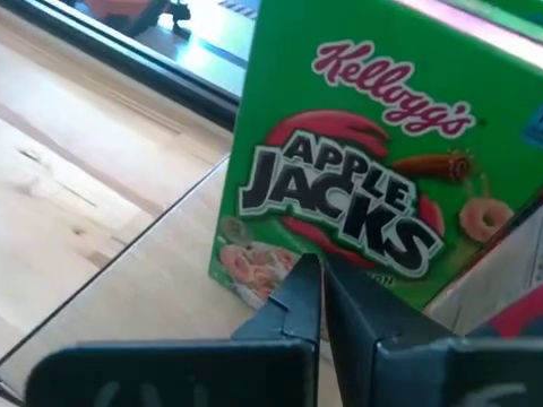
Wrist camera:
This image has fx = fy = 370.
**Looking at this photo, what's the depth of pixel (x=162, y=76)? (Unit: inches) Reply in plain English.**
The distance between the lens and pixel (x=162, y=76) is 11.8 in.

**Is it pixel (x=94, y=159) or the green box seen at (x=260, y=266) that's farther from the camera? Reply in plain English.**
Of pixel (x=94, y=159) and the green box seen at (x=260, y=266), the camera is farther from pixel (x=94, y=159).

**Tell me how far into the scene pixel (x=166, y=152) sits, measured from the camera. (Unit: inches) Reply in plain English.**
Along the camera's viewing axis, pixel (x=166, y=152) is 10.6 in out.

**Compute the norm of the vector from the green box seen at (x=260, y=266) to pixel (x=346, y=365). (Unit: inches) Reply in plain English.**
The distance from the green box seen at (x=260, y=266) to pixel (x=346, y=365) is 2.5 in.

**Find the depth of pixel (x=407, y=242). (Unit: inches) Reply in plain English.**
Pixel (x=407, y=242) has a depth from the camera of 3.7 in.

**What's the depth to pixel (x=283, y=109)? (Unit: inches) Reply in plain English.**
The camera is separated from pixel (x=283, y=109) by 3.6 in.

